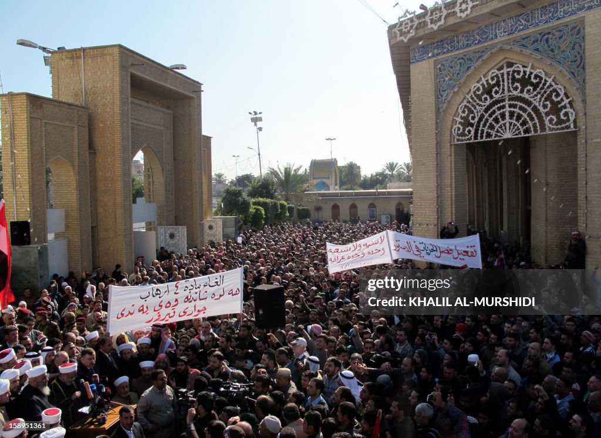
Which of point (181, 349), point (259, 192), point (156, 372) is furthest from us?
point (259, 192)

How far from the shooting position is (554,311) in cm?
889

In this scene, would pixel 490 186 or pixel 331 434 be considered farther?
pixel 490 186

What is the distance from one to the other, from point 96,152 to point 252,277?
21.1 feet

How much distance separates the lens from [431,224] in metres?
13.3

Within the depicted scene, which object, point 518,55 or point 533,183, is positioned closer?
point 518,55

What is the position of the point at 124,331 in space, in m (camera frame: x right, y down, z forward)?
(-2.30, 1.47, 7.32)

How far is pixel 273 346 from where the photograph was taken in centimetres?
717

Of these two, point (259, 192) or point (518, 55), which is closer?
point (518, 55)

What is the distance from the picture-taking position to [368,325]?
26.5 ft

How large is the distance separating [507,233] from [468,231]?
18.3ft

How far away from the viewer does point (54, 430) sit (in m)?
4.23

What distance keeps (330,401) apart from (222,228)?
1780cm

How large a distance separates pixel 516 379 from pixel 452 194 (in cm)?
761

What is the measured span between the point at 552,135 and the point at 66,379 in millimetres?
11874

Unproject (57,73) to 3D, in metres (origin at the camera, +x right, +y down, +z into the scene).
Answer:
(-6.87, -4.12, 15.82)

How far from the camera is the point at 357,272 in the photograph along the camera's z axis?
1301 centimetres

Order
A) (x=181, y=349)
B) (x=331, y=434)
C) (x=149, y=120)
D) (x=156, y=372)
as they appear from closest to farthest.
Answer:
1. (x=331, y=434)
2. (x=156, y=372)
3. (x=181, y=349)
4. (x=149, y=120)

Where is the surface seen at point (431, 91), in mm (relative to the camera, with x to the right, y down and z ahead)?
(3088, -3026, 13258)

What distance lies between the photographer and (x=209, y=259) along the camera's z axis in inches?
621

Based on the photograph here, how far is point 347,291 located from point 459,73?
589 centimetres

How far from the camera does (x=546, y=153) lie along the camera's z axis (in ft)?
44.3

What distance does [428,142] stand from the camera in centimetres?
1329
